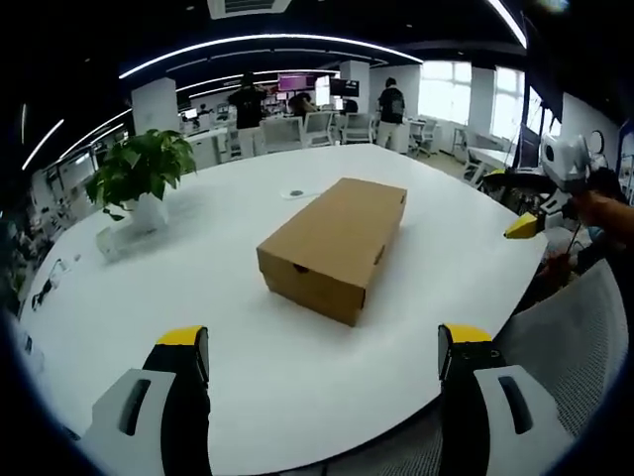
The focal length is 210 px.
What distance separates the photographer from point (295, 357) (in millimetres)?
236

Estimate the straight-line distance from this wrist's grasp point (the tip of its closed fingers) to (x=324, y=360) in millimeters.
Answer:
152

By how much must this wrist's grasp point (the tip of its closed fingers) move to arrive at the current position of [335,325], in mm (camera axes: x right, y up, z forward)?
(18, -75, 151)

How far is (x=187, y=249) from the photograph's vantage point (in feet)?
1.35

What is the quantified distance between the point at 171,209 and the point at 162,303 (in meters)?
0.43

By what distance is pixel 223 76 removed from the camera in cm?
436.2

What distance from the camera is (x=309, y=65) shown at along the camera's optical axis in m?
5.15

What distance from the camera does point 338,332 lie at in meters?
0.27

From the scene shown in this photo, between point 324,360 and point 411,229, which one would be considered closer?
point 324,360

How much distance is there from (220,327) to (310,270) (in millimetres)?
172

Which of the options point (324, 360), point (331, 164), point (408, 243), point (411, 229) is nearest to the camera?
point (324, 360)

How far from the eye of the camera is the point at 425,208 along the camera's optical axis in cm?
54.2

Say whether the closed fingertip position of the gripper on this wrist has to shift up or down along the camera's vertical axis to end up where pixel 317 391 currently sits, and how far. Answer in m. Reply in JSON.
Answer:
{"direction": "down", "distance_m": 0.133}

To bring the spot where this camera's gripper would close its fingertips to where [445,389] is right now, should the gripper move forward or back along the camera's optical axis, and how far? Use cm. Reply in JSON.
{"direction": "back", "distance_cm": 6.5}

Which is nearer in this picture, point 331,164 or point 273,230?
point 273,230

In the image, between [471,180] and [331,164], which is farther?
[471,180]

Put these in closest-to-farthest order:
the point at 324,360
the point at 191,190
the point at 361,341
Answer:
the point at 324,360 → the point at 361,341 → the point at 191,190

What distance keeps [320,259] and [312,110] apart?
9.522 ft

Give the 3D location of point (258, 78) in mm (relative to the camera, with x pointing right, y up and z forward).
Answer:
(-2043, 4844, 4885)

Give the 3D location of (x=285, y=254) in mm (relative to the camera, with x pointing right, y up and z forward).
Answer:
(-49, -23, 263)

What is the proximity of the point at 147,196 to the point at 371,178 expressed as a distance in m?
0.73

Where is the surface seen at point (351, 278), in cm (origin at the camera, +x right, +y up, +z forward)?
(3.0, -4.7, 22.9)

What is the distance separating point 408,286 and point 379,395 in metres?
0.19

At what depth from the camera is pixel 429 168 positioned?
87.2 centimetres

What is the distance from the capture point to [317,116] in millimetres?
2482

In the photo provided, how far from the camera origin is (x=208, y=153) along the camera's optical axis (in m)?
2.53

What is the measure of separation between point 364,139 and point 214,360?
11.898 ft
